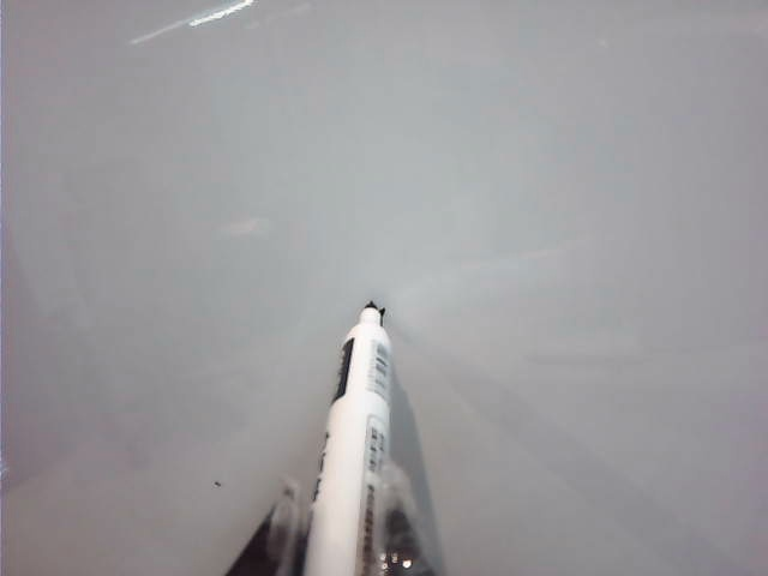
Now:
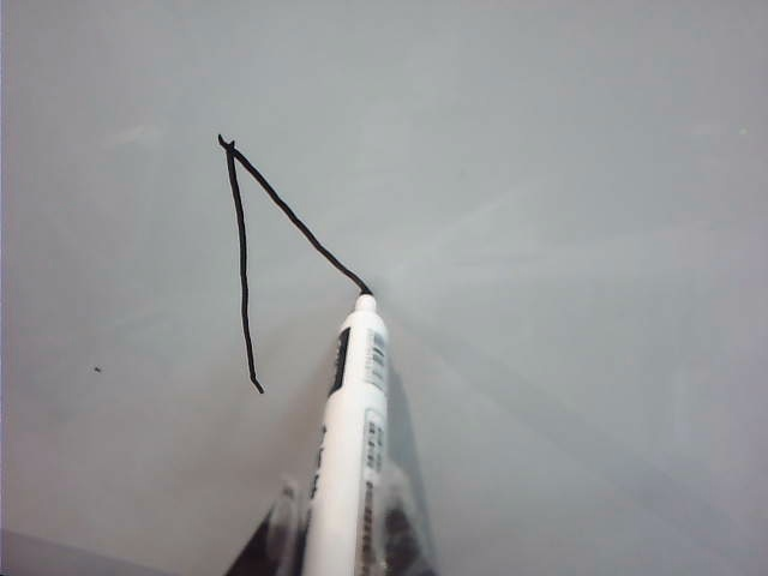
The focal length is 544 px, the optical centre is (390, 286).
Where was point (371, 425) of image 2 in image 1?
moved
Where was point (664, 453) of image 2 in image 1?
out of view
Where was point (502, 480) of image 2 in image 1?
out of view
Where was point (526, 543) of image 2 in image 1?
out of view
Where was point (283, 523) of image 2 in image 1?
on the gripper
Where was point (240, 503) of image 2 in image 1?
out of view
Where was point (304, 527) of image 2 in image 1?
on the gripper
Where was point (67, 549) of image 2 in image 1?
out of view
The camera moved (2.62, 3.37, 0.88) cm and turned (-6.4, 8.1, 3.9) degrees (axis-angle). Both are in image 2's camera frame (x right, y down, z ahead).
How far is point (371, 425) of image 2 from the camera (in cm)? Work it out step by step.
Same point in image 1: it moved, so can't triangulate
Estimated depth ≈ 11.7 cm
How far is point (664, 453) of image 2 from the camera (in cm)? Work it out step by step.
Same point in image 1: out of view, so can't triangulate
Estimated depth ≈ 17.3 cm
